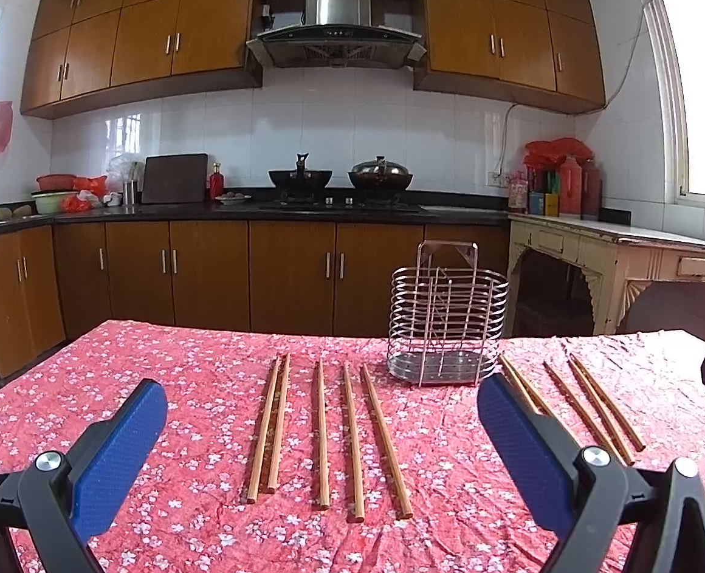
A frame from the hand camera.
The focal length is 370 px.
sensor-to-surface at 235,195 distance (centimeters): 195
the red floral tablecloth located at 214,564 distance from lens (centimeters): 18
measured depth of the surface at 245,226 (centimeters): 153
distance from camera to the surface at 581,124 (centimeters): 190
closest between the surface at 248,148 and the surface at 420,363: surface at 420,363
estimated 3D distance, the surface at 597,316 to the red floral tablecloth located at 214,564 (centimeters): 104
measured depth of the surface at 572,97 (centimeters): 161
